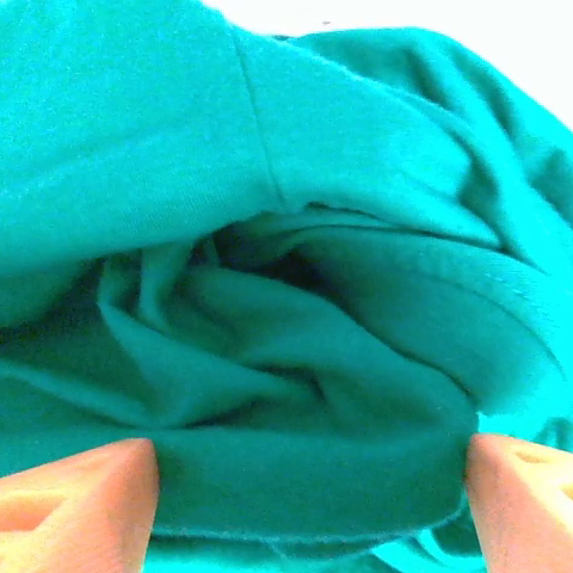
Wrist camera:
The green cloth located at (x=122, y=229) — how much sideways and how much up or down to line up? Roughly is fine. Left by 4 cm / up by 4 cm
would 3 cm of forward travel leave the gripper short of the green cloth No
